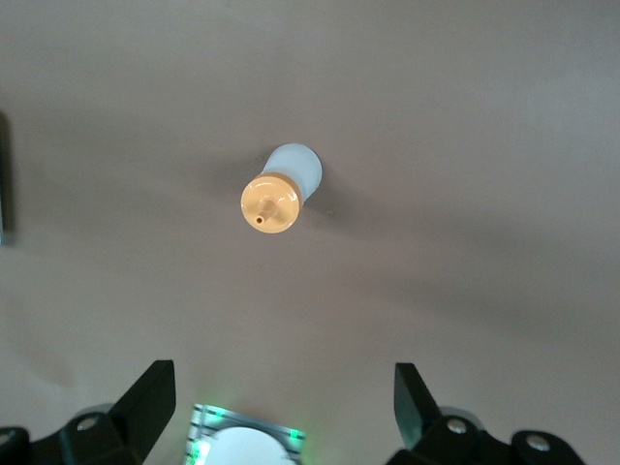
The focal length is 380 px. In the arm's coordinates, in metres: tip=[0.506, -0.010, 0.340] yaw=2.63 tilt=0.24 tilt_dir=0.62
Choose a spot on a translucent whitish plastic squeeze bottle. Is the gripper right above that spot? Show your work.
Translucent whitish plastic squeeze bottle: at (274, 196)
Going straight down, the gripper lands at: (328, 193)
Gap right in the image ~ -0.038 m
Gap up in the image ~ 0.035 m
Image right, in the arm's axes = (cos(yaw), sin(yaw)) = (cos(2.63), sin(2.63)) = (-0.872, 0.490)
Image up, in the arm's axes = (-sin(yaw), cos(yaw)) = (-0.490, -0.872)
Move = gap right * image right + gap up * image up = -0.038 * (-0.872, 0.490) + 0.035 * (-0.490, -0.872) = (0.016, -0.049) m
Target = tip + move = (0.506, -0.010) + (0.016, -0.049) = (0.522, -0.059) m
Length of the move = sqrt(0.016**2 + (-0.049)**2) = 0.052 m
Lined up (within 0.02 m)? 0.052 >= 0.02, so no
